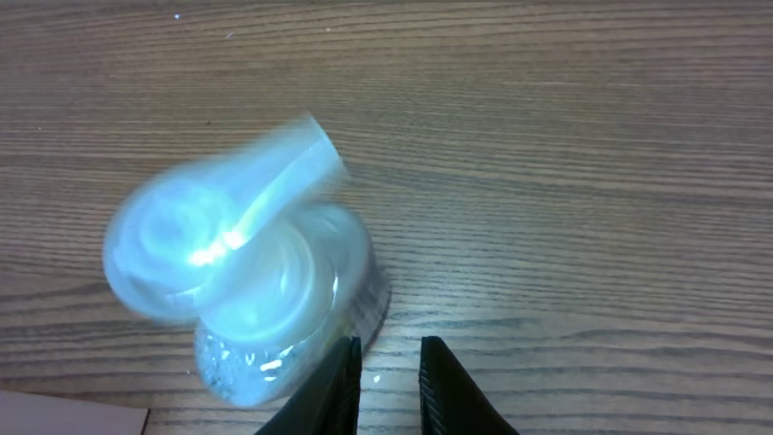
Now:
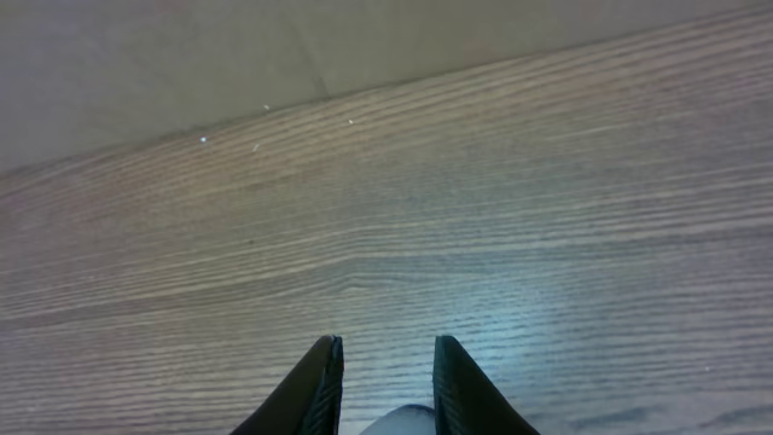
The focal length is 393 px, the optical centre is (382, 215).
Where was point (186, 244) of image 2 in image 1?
[143, 114]
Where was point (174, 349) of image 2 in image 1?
[116, 208]
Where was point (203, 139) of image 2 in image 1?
[177, 16]
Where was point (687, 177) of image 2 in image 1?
[616, 140]
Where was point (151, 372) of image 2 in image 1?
[90, 225]
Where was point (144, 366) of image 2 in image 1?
[83, 218]
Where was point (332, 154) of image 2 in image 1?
[303, 56]
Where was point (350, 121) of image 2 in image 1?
[328, 29]
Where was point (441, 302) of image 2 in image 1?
[374, 207]
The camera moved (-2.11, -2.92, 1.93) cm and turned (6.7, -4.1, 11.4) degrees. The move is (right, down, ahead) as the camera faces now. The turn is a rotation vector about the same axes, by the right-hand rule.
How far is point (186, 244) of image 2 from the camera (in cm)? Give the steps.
Same point in image 1: (143, 114)
Lens distortion: small
Without the rotation = (143, 114) rotated by (-6.7, 4.1, -11.4) degrees = (173, 208)
Shift in y = 208 − 244 = -36 px
Pixels from centre = 208 − 215 = -7 px
Depth = (focal length × move down − pixels from centre × move ahead) ÷ shift = (393 × (-2.92) − (-7) × 1.93) ÷ (-36) = (-1147.56 − (-13.51)) ÷ (-36) = -1134.05 ÷ (-36) = 31.5 cm
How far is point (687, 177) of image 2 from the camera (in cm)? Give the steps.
Same point in image 1: (616, 140)
Lens distortion: small
Without the rotation = (616, 140) rotated by (-6.7, 4.1, -11.4) degrees = (634, 136)
Shift in x = 634 − 687 = -53 px
Pixels from centre = 634 − 382 = 252 px
Depth = (focal length × move right − pixels from centre × move ahead) ÷ shift = (393 × (-2.11) − 252 × 1.93) ÷ (-53) = (-829.23 − 486.36) ÷ (-53) = -1315.59 ÷ (-53) = 24.8 cm
